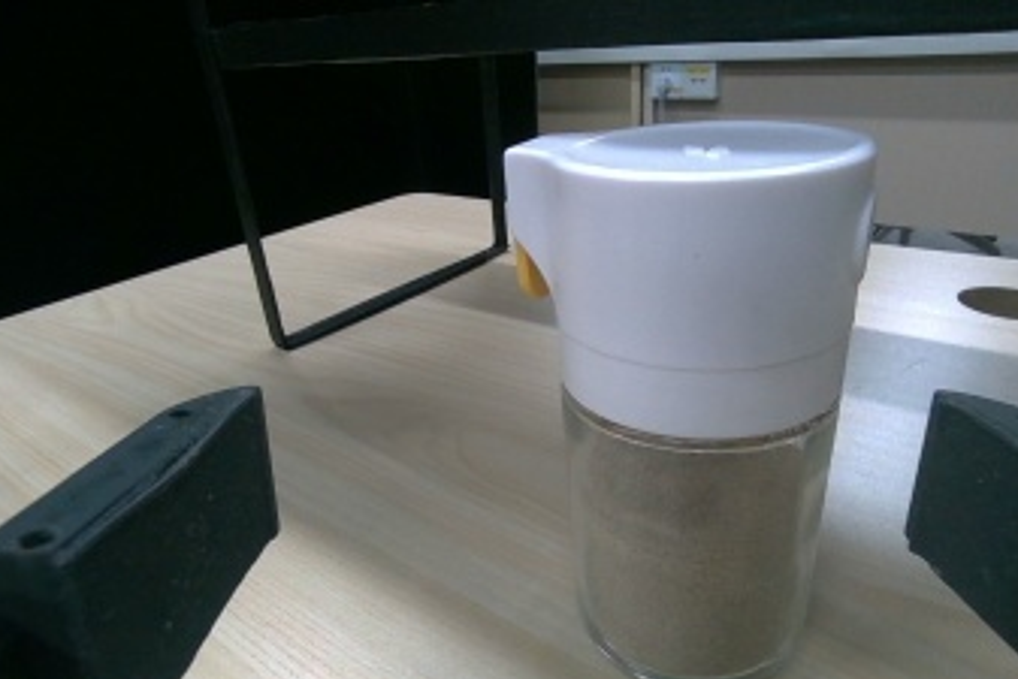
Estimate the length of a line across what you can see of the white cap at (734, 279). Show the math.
Real size ≈ 5.7 cm
Edges: (548, 279), (859, 279)
Apparent size = 859 − 548 = 311 px
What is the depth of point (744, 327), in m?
0.115
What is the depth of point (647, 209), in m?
0.108
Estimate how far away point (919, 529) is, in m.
0.095
